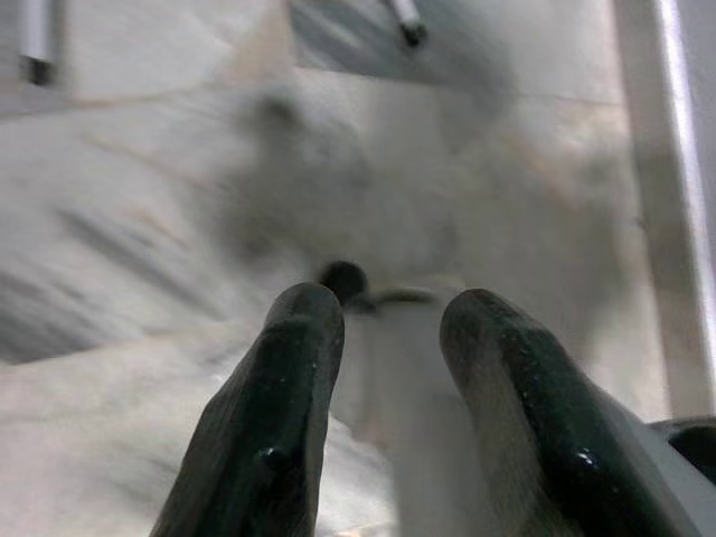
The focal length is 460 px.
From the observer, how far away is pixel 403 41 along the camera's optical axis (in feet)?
2.138

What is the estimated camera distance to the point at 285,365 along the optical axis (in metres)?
0.065

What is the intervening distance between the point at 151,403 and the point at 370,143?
0.460 metres

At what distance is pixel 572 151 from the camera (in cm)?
68.1

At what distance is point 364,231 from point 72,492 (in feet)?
1.679

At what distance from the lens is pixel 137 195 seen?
23.73 inches

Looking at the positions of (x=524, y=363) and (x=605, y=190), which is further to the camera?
(x=605, y=190)

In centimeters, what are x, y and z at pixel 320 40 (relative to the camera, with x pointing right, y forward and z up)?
(-6.2, 63.8, 32.8)

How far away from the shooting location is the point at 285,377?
0.063 m

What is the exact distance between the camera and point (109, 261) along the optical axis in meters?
0.596

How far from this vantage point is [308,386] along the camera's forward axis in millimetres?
64

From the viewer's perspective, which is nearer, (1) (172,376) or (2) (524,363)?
(2) (524,363)

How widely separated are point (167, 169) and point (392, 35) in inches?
14.57

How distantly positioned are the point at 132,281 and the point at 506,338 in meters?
0.620

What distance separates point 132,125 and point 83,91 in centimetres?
7.8

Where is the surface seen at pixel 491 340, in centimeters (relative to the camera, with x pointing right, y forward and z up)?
(2.2, 7.7, -1.2)

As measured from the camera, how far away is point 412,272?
63.9 cm

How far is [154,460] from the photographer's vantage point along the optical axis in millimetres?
594

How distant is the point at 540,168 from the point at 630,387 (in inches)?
13.99

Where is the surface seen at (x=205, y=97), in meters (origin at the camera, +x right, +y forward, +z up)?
(-0.217, 0.615, 0.238)
